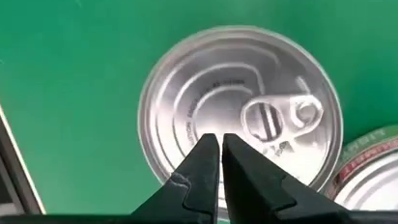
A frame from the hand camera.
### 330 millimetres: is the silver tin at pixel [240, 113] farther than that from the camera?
no

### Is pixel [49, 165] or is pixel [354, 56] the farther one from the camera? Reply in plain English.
Of the two, pixel [49, 165] and pixel [354, 56], the farther is pixel [49, 165].

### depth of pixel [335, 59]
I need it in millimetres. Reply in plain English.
The camera is separated from pixel [335, 59] by 146 millimetres.

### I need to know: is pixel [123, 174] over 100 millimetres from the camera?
yes

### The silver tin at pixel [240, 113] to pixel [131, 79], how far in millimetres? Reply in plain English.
Straight-line distance, the silver tin at pixel [240, 113] to pixel [131, 79]: 71 millimetres.

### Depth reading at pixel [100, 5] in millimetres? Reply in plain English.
The distance between the camera and pixel [100, 5] comes out to 167 millimetres.

